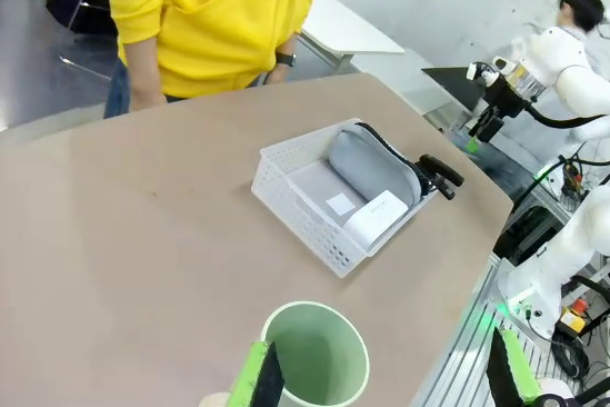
Input: If the photo were rotated 90 degrees clockwise, which would be further right: the grey pouch or the cup?
Output: The grey pouch.
Input: Which of the cup or the grey pouch leaves more empty space between itself and the top of the image?
Output: The cup.
Input: If both were identical tools, which would look larger to this wrist camera, the grey pouch or the cup?
Output: The cup.
